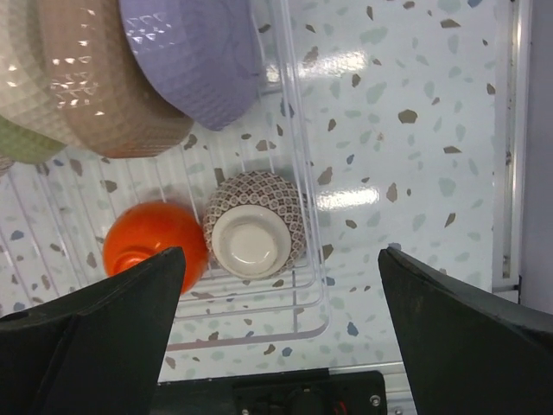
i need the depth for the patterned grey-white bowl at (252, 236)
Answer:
approximately 0.303 m
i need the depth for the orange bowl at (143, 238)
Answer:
approximately 0.326 m
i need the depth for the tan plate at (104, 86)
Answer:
approximately 0.204 m
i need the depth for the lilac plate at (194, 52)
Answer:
approximately 0.212 m
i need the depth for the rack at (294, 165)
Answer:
approximately 0.363 m
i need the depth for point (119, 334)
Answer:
approximately 0.093 m
